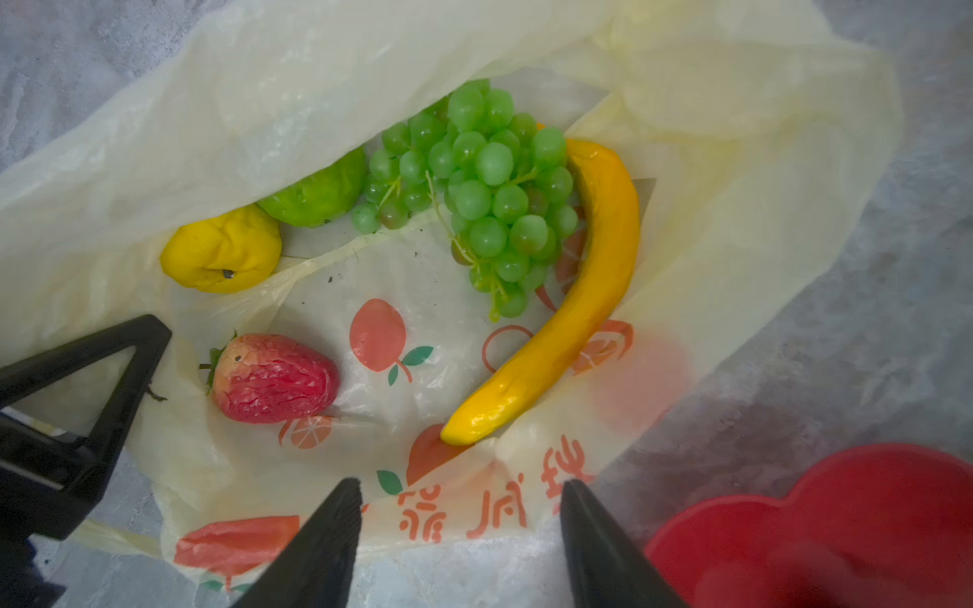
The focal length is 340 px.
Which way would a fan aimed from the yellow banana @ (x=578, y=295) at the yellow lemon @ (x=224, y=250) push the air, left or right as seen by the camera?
left

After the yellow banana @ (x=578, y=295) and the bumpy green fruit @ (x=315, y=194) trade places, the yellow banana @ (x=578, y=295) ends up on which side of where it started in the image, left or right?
left

